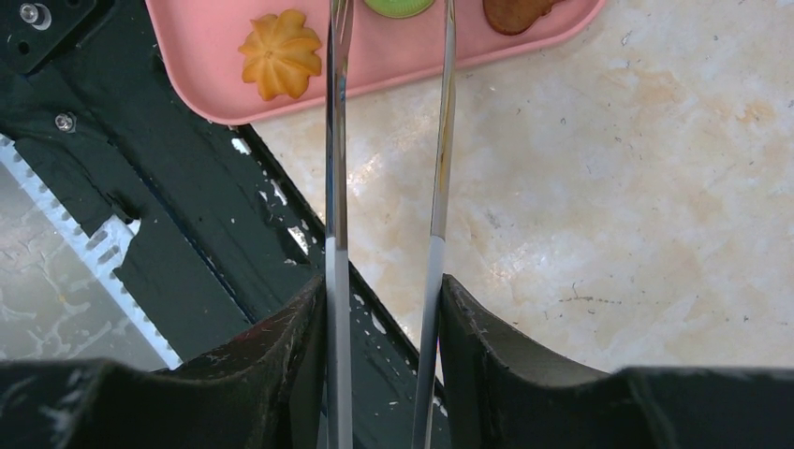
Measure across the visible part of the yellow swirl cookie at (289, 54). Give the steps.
True span ≈ 3.6 cm
Edge pixels: (244, 60), (315, 51)
Span in the image = √((315 − 244)² + (60 − 51)²) = 72 px
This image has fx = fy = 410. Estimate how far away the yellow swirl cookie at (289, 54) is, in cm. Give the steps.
Distance = focal length × true span / span in the image = 410 × 3.6 / 72 = 20.5 cm
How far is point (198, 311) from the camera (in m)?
0.237
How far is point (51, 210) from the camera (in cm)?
23.5
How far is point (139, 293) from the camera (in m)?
0.239
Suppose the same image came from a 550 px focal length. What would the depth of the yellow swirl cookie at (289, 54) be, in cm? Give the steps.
Distance = focal length × true span / span in the image = 550 × 3.6 / 72 = 27.5 cm
